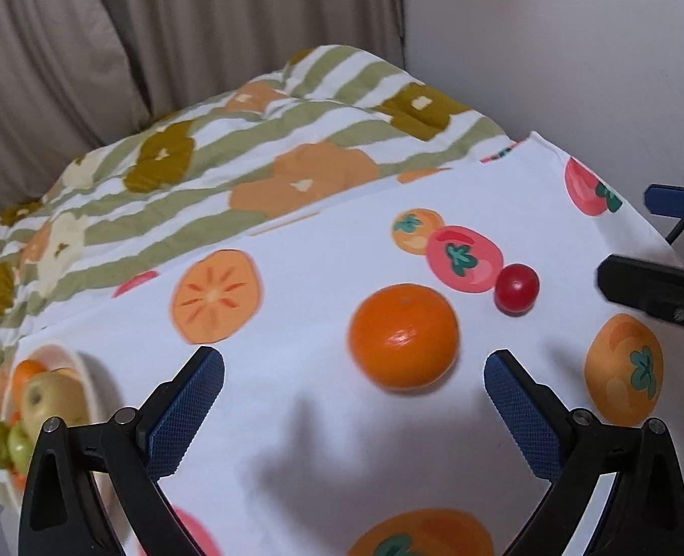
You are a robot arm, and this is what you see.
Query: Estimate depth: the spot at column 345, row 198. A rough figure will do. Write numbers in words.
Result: Twenty-nine centimetres
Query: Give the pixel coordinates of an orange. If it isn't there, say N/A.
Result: column 404, row 336
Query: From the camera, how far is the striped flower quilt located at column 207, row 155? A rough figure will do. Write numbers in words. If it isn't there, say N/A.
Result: Sixty-three centimetres
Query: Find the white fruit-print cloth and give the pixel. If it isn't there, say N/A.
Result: column 308, row 407
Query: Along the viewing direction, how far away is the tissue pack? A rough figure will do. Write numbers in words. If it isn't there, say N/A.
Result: N/A
